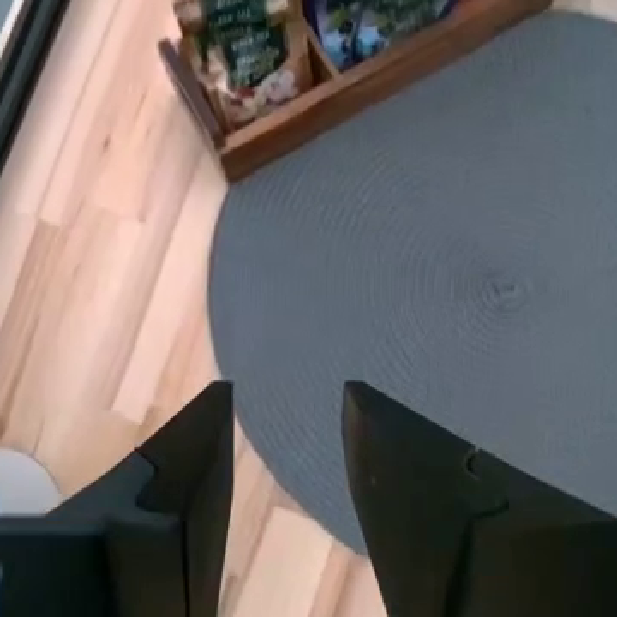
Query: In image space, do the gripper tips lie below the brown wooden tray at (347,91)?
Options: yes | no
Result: yes
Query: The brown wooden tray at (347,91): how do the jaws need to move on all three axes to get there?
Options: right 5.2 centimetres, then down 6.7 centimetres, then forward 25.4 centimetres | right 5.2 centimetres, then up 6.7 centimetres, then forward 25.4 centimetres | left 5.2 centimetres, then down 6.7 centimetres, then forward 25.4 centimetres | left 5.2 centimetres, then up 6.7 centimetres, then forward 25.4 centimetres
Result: right 5.2 centimetres, then up 6.7 centimetres, then forward 25.4 centimetres
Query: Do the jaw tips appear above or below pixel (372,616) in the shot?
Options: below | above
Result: above
